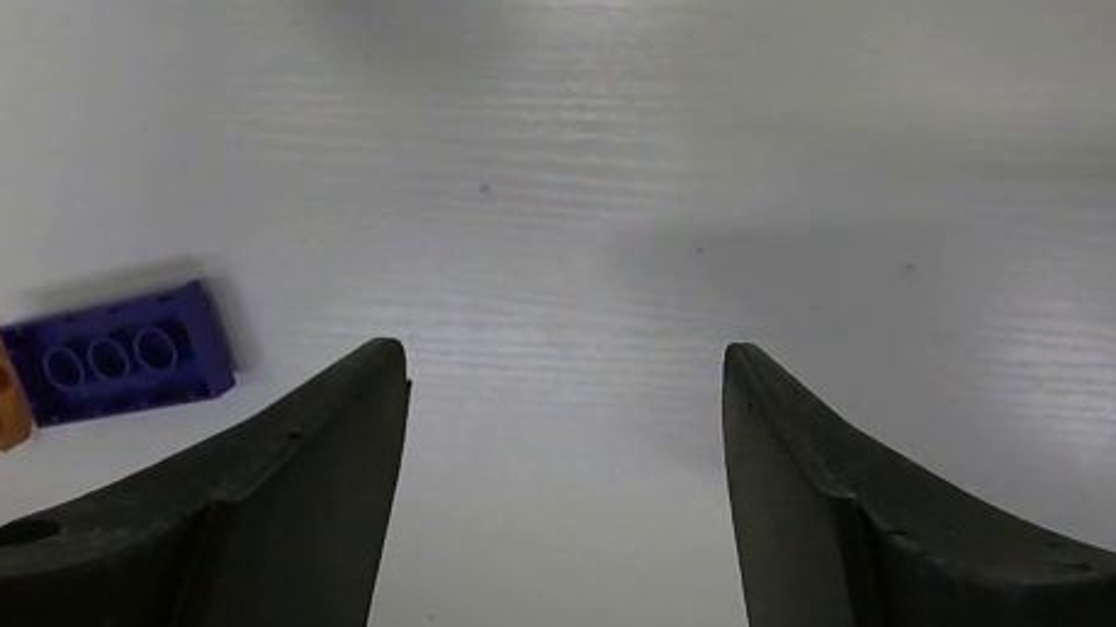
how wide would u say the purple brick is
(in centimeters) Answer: 3.0
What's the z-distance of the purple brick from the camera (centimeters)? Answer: 25.9
